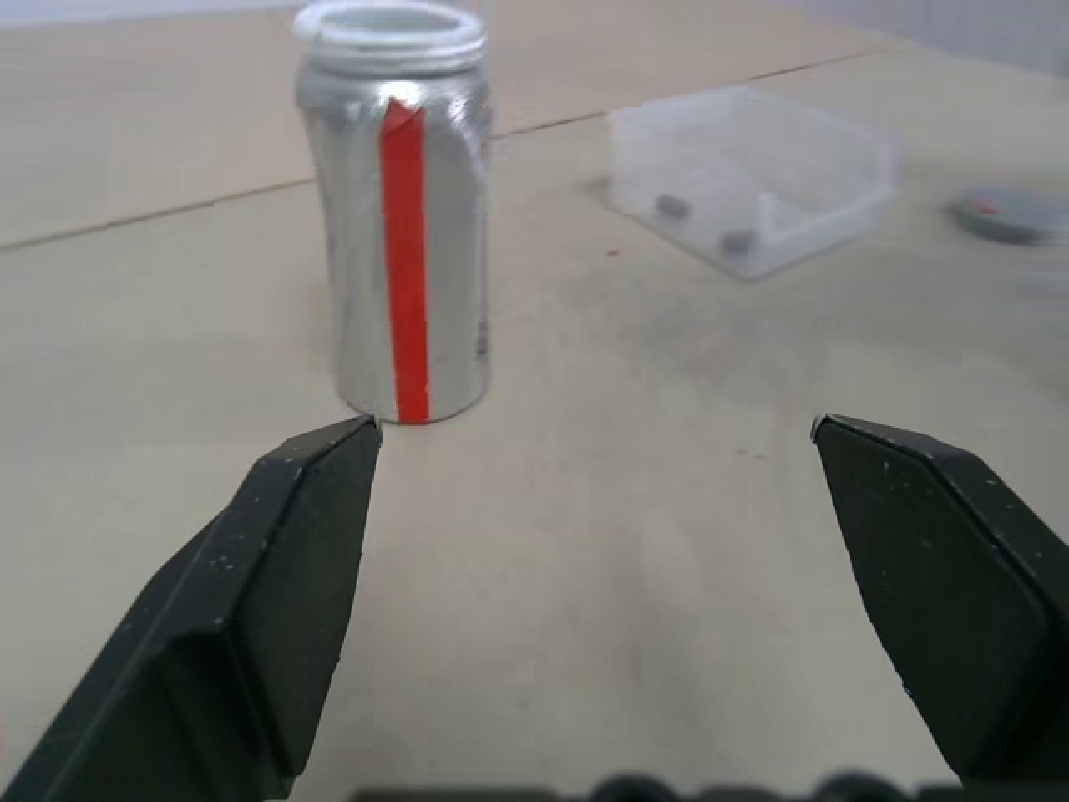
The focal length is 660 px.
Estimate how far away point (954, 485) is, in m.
0.073
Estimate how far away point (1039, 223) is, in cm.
32.8
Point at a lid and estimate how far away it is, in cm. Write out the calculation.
Location: (385, 37)
Endpoints: (298, 37), (485, 37)
Size in pixels = 485 - 298 = 187 px
Actual size: about 4.3 cm
Depth = focal length * actual size / size in pixels = 660 * 4.3 / 187 = 15.2 cm
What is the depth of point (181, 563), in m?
0.063
